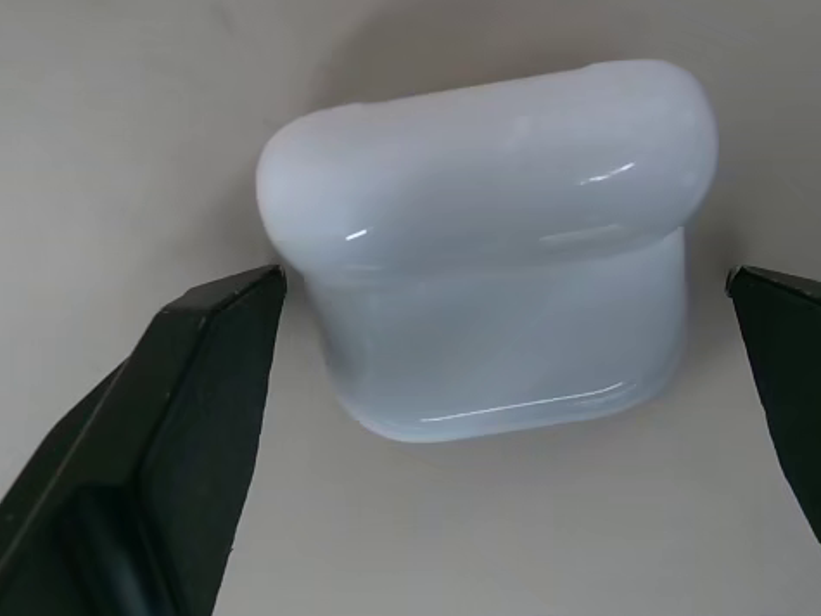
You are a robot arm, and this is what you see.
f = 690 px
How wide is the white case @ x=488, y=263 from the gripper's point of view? approximately 1.9 inches
